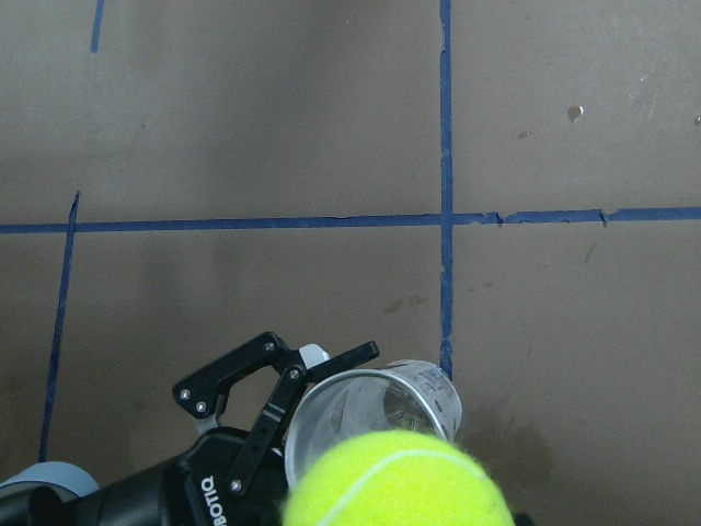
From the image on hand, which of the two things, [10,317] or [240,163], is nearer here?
[240,163]

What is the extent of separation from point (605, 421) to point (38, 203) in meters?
0.597

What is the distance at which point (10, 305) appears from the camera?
546 mm

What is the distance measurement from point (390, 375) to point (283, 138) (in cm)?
32.1

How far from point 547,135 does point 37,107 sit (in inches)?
21.73

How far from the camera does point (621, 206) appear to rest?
0.413m

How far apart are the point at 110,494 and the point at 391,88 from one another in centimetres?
39.4

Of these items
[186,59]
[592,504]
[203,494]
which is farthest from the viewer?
[186,59]

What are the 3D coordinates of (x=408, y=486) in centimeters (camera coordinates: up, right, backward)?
(-6.4, 1.6, -14.4)

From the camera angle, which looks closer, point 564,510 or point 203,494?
point 203,494

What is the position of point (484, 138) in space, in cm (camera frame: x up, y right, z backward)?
(10.9, 11.8, -44.9)

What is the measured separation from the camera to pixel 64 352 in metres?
0.520

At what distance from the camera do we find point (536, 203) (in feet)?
1.411

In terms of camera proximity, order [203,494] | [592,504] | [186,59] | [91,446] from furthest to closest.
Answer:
1. [186,59]
2. [91,446]
3. [592,504]
4. [203,494]

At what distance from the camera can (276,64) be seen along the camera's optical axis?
0.513 m

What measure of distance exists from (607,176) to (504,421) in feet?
0.716

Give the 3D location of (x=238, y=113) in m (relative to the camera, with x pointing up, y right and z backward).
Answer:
(0.150, -0.115, -0.515)

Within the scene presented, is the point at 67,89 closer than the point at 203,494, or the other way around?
the point at 203,494

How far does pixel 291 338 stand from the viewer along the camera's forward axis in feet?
1.520

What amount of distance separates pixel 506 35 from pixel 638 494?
39.6 cm

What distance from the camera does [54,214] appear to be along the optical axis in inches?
21.66

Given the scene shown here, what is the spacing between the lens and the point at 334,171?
0.479 meters

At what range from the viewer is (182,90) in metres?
0.535
